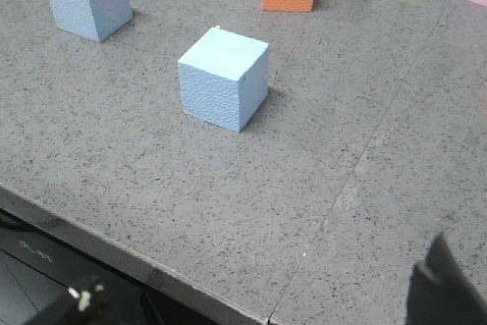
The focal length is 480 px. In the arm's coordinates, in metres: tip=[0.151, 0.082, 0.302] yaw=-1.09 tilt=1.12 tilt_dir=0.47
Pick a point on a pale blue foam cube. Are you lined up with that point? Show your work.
Pale blue foam cube: pixel (223, 70)
Where the gripper would land if it went straight down: below the image
Offset right in the image: about -0.025 m
Offset up in the image: about 0.285 m
Image right, in the arm's axes = (cos(yaw), sin(yaw)) = (cos(-1.09), sin(-1.09)) = (0.462, -0.887)
Image up, in the arm's axes = (-sin(yaw), cos(yaw)) = (0.887, 0.462)
Move = offset right * image right + offset up * image up = -0.025 * (0.462, -0.887) + 0.285 * (0.887, 0.462) = (0.241, 0.154) m
Goal = tip + move = (0.151, 0.082) + (0.241, 0.154) = (0.392, 0.236) m
Length of the move = sqrt(0.241^2 + 0.154^2) = 0.286 m
Lined up (within 0.02 m)? 0.286 >= 0.02, so no
